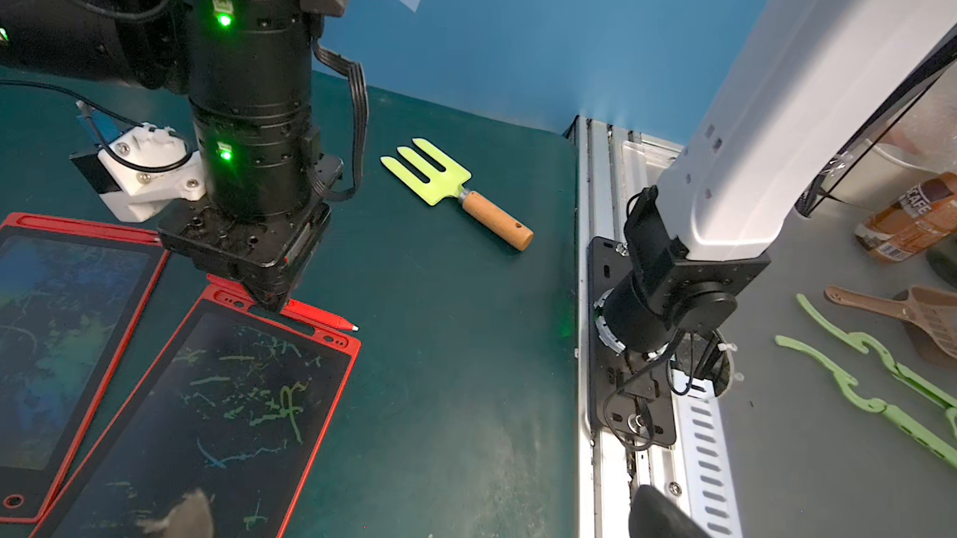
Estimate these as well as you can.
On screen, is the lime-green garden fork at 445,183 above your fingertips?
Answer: yes
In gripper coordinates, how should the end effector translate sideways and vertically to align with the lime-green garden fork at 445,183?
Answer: right 2.9cm; down 5.4cm
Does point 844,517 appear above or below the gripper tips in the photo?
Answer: below
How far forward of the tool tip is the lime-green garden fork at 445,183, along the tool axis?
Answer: 38.3cm
